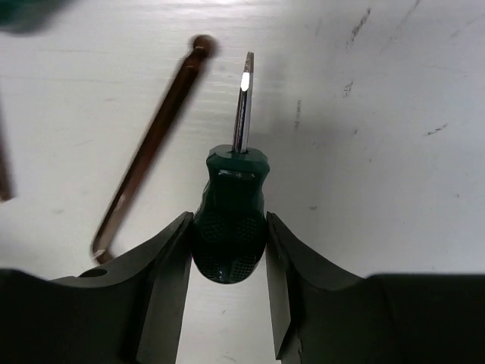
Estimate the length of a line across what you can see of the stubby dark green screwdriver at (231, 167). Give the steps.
Actual span ≈ 2.4 cm
Edges: (207, 165), (268, 170)
Span in the image = √((268 − 207)² + (170 − 165)²) = 61 px
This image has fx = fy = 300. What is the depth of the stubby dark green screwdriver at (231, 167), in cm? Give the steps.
Depth = focal length × actual span / span in the image = 300 × 2.4 / 61 = 11.8 cm
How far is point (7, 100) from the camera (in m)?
0.165
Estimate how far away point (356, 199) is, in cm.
16.6
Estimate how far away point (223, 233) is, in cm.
11.8
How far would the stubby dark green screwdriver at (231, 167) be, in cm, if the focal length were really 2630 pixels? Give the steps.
Depth = focal length × actual span / span in the image = 2630 × 2.4 / 61 = 103.5 cm
